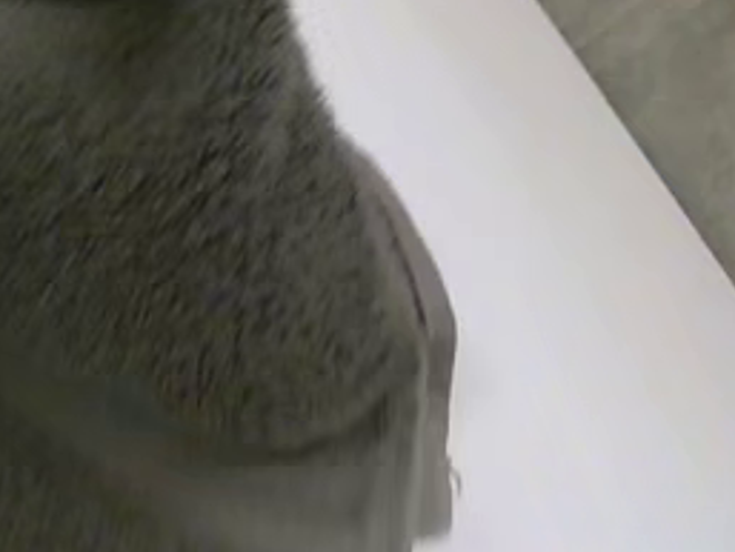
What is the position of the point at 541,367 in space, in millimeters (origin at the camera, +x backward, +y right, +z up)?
(-397, 60, -31)

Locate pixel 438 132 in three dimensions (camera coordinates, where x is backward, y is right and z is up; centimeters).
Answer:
(-44.5, 2.8, 5.7)

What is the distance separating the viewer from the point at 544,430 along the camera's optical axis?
1.231 feet

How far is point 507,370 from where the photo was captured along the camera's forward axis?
37.9 centimetres

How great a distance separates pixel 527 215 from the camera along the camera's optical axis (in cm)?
45.5

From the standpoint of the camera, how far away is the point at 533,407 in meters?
0.378

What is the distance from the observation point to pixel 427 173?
1.369 ft

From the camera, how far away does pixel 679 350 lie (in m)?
0.489

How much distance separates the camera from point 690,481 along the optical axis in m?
0.429

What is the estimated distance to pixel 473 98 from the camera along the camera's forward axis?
48.7 cm

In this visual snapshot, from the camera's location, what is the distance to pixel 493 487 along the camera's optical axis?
1.122ft

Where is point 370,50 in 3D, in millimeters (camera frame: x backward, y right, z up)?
(-444, 1, 90)
